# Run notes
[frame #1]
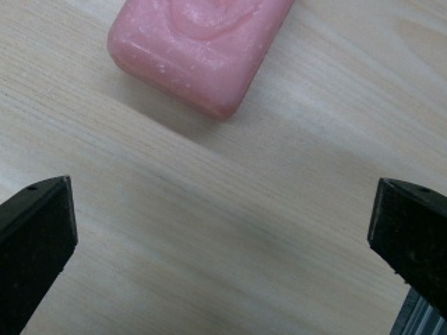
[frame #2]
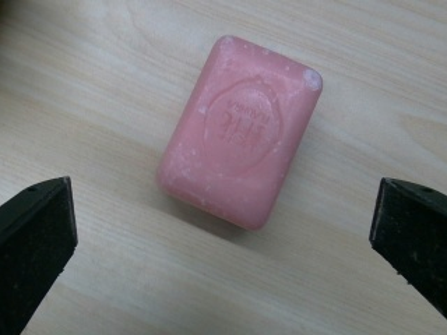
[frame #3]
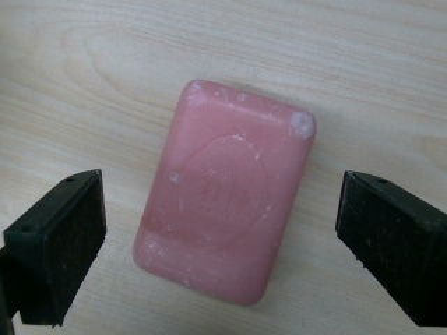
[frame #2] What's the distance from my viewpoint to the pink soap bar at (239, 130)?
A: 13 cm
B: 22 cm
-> A
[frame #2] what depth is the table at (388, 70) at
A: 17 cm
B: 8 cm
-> A
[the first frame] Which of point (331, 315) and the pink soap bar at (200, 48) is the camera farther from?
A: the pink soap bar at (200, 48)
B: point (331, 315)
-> B
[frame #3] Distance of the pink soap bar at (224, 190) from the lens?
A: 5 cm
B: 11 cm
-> B
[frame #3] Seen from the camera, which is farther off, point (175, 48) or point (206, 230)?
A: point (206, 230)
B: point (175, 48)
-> B
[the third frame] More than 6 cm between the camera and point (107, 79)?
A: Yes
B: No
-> A
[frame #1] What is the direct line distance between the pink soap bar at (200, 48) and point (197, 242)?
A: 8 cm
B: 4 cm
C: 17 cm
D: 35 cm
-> A
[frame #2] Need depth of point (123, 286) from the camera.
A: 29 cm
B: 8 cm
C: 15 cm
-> C
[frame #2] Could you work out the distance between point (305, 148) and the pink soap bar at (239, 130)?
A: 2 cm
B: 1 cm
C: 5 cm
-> C
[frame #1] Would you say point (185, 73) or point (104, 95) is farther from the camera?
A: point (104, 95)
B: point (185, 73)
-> A
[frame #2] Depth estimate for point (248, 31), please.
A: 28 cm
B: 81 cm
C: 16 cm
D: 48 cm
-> C
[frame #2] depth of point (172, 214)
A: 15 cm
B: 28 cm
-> A
